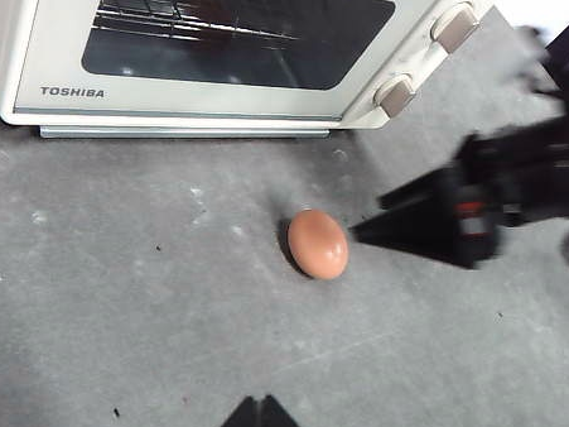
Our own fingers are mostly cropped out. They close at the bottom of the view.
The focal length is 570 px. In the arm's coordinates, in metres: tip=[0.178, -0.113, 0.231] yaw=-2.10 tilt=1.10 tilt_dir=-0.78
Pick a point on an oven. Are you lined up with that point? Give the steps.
Oven: pixel (38, 46)
Going straight down, the gripper lands: below the image
Error right in the image ≈ -0.090 m
Error up in the image ≈ 0.251 m
Image right, in the arm's axes = (cos(yaw), sin(yaw)) = (cos(-2.10), sin(-2.10)) = (-0.505, -0.863)
Image up, in the arm's axes = (-sin(yaw), cos(yaw)) = (0.863, -0.505)
Move = error right · image right + error up · image up = -0.090 · (-0.505, -0.863) + 0.251 · (0.863, -0.505) = (0.262, -0.049) m
Goal = tip + move = (0.178, -0.113) + (0.262, -0.049) = (0.440, -0.162) m
Distance to move = √(0.262² + (-0.049)²) = 0.267 m
Lined up (within 0.02 m)? 0.267 ≥ 0.02, so no
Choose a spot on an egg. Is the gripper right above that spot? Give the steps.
Egg: pixel (317, 243)
Going straight down, the gripper lands: below the image
Error right in the image ≈ 0.134 m
Error up in the image ≈ 0.249 m
Image right, in the arm's axes = (cos(yaw), sin(yaw)) = (cos(-2.10), sin(-2.10)) = (-0.505, -0.863)
Image up, in the arm's axes = (-sin(yaw), cos(yaw)) = (0.863, -0.505)
Move = error right · image right + error up · image up = 0.134 · (-0.505, -0.863) + 0.249 · (0.863, -0.505) = (0.147, -0.241) m
Goal = tip + move = (0.178, -0.113) + (0.147, -0.241) = (0.325, -0.354) m
Distance to move = √(0.147² + (-0.241)²) = 0.282 m
Lined up (within 0.02 m)? 0.282 ≥ 0.02, so no
